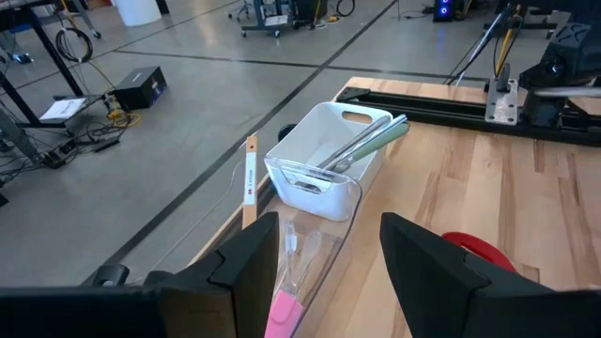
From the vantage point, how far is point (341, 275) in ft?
1.220

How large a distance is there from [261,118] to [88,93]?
6.283ft

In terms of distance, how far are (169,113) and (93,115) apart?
29.28 inches

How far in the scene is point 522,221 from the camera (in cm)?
39.9

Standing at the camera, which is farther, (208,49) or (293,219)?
(208,49)

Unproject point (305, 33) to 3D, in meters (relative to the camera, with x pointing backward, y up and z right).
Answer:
(-3.996, 1.826, 0.031)

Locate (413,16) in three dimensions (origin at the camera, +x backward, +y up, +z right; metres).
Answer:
(-4.022, 2.071, 1.471)

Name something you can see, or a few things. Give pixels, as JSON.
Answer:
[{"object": "white tub", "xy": [327, 151]}]

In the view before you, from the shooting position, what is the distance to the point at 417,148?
545mm

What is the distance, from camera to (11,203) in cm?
201.3

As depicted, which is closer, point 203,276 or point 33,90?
point 203,276

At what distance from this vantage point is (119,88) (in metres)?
2.737

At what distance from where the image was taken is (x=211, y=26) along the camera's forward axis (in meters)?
4.733

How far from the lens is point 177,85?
319.1 centimetres

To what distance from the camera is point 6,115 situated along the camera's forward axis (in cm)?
211.4

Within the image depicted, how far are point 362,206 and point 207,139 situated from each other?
2069mm

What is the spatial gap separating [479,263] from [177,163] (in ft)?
7.433

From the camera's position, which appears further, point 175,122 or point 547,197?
point 175,122
